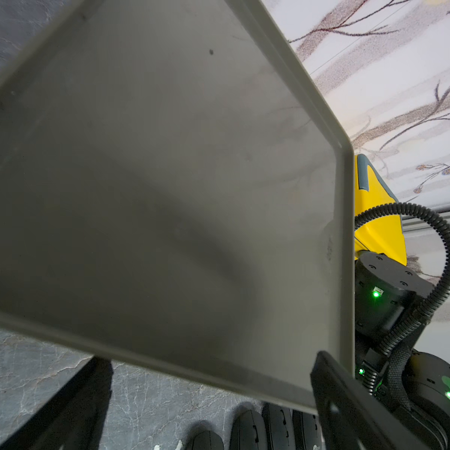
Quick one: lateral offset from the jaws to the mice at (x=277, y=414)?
My estimate is 10.3 cm right.
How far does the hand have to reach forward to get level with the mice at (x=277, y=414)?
15.5 cm or so.
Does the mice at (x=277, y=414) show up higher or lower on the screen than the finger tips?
The mice at (x=277, y=414) is lower in the image.
